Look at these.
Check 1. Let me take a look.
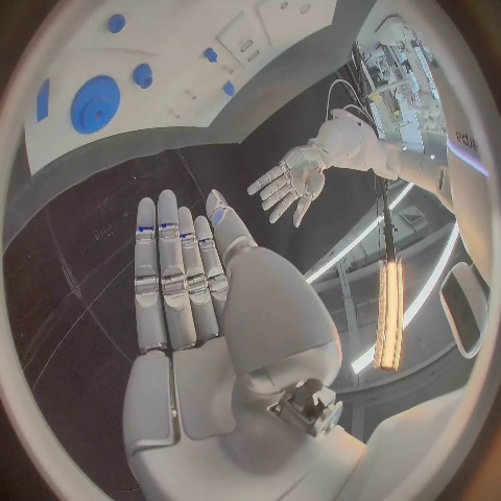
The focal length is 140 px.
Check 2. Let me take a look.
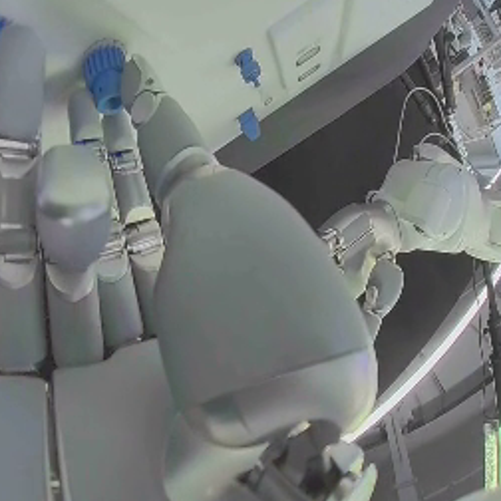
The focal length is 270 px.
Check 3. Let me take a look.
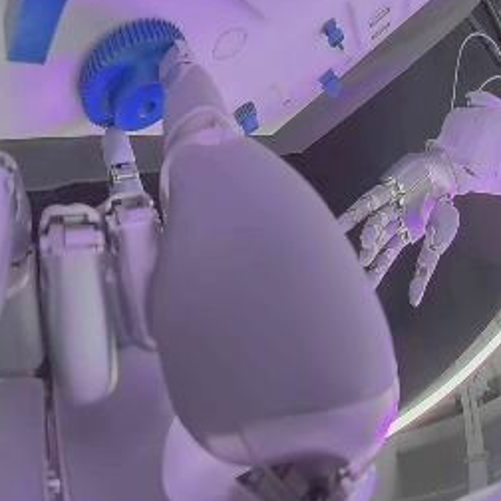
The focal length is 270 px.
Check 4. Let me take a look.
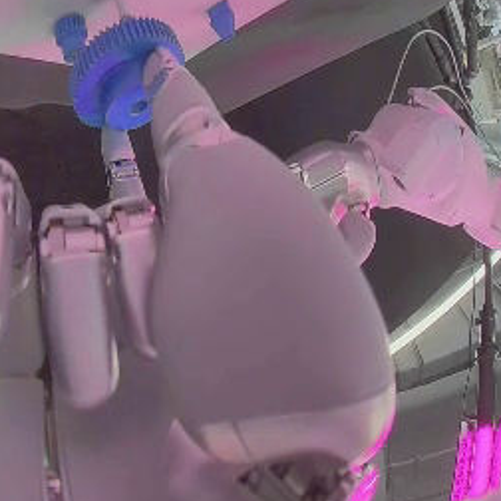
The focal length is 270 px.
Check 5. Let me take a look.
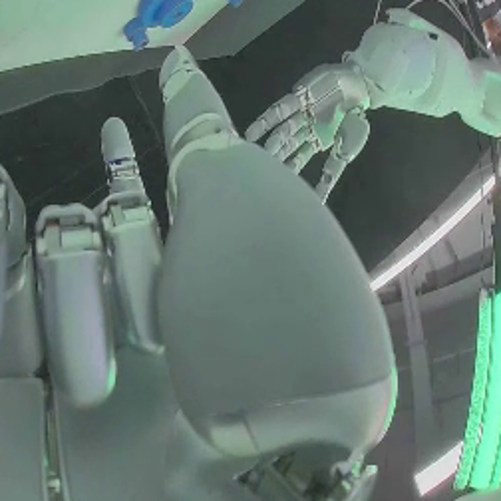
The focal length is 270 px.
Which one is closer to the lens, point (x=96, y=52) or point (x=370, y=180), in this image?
point (x=96, y=52)
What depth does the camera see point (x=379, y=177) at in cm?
111.0 centimetres
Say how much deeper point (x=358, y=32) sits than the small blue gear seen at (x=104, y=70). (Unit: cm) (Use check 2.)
13.0 centimetres
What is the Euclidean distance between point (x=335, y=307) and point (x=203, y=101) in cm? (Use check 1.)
329.0 centimetres
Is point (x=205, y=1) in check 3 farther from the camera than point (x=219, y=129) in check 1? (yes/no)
no
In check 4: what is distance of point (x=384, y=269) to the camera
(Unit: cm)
109.0 centimetres
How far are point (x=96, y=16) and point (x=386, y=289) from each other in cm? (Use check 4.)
125.0 centimetres
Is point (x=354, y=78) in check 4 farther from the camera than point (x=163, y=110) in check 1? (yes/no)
yes
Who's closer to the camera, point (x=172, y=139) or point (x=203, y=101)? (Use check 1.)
point (x=203, y=101)
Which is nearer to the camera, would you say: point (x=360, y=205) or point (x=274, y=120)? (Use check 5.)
point (x=274, y=120)
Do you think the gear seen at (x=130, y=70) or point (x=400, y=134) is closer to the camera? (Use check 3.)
the gear seen at (x=130, y=70)
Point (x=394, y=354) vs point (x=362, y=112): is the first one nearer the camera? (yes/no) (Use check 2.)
no
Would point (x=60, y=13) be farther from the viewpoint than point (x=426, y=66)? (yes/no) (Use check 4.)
no
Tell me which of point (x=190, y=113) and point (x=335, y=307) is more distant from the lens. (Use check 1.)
point (x=335, y=307)
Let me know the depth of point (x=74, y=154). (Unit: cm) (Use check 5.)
63.5 centimetres
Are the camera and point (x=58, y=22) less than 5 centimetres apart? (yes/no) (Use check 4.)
no
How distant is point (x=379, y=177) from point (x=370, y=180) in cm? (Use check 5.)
4.0 centimetres
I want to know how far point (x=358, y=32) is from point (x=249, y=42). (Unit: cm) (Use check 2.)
14.1 centimetres
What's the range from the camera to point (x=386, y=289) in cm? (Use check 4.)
113.1 centimetres
